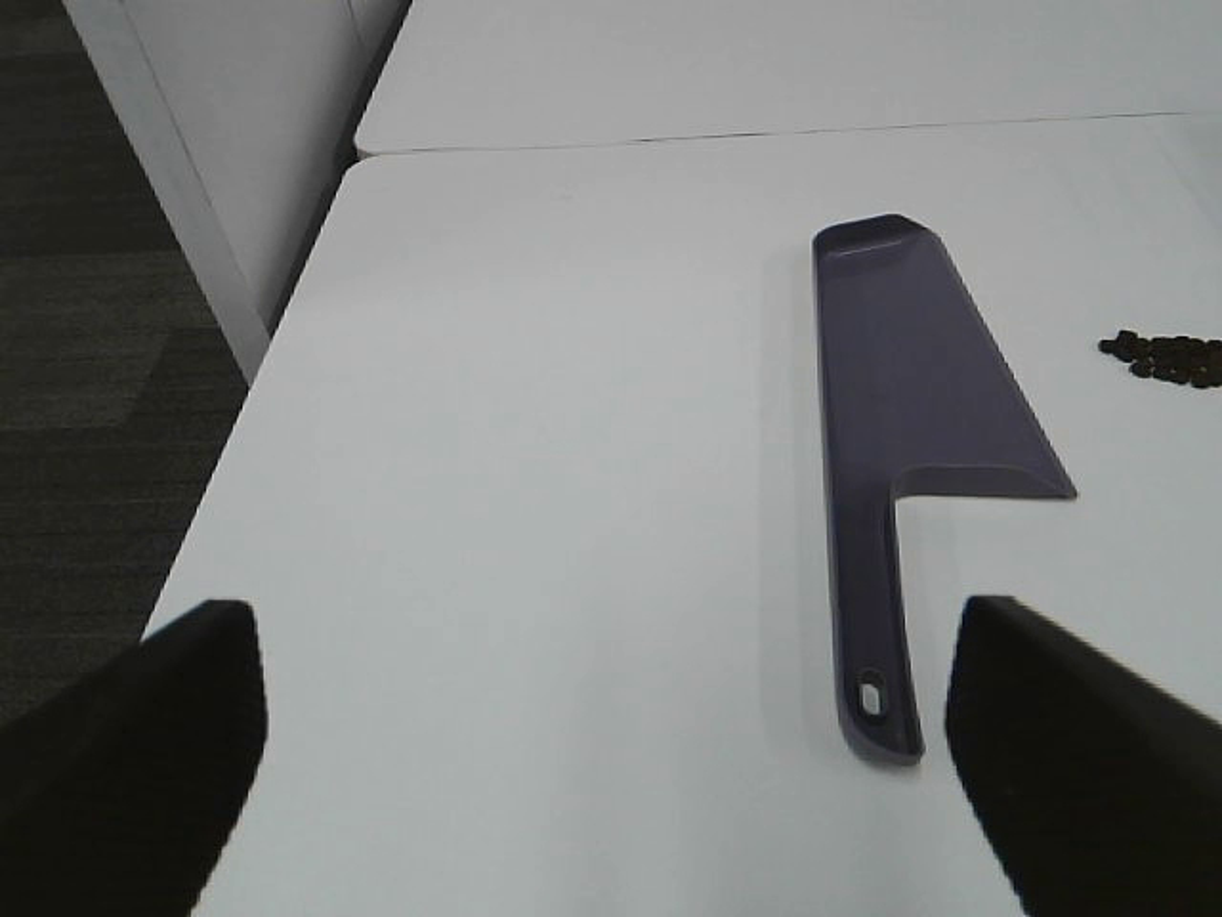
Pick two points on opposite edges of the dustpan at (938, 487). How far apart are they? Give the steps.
True size: about 11.6 cm
Edge pixels: (827, 494), (1069, 480)
Size in pixels = sqrt((1069 - 827)^2 + (494 - 480)^2) = 242 px
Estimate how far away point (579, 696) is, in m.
0.40
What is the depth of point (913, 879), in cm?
34.1
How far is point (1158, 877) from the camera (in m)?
0.08
